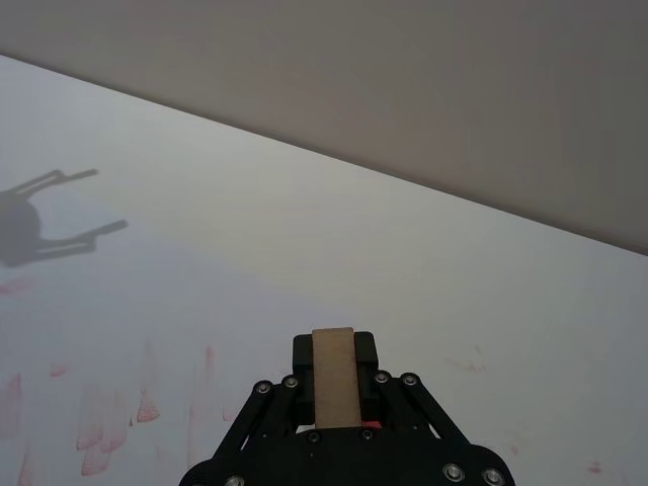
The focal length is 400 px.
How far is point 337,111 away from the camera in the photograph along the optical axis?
0.39m

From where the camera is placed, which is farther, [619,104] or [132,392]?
[619,104]

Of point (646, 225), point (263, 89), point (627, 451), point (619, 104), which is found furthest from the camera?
point (263, 89)

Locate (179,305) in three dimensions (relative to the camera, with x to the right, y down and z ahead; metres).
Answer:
(-0.098, 0.043, 0.274)

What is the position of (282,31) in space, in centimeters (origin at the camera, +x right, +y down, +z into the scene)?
(-3.5, -19.3, 36.1)

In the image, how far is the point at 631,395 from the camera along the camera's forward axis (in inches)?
9.97

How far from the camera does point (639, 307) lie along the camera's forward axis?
1.009ft

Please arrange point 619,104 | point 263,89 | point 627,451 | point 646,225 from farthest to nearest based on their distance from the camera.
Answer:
point 263,89
point 646,225
point 619,104
point 627,451

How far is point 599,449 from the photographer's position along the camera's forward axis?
0.744ft

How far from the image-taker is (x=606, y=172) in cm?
32.4

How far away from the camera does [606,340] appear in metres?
0.28

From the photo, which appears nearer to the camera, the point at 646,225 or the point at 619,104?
the point at 619,104

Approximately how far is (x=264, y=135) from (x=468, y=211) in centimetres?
23.3

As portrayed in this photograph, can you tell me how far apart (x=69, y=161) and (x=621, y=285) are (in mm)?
505

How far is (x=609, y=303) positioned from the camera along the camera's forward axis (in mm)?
308

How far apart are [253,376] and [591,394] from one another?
0.21 m

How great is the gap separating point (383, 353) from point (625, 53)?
26.2cm

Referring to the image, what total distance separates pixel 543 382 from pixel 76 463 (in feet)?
0.90

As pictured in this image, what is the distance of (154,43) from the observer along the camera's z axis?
429 millimetres

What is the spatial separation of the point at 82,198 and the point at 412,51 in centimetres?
30.8

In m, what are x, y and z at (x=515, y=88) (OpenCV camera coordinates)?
(0.153, -0.122, 0.312)

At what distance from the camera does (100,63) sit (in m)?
0.48

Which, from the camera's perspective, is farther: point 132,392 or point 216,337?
point 216,337
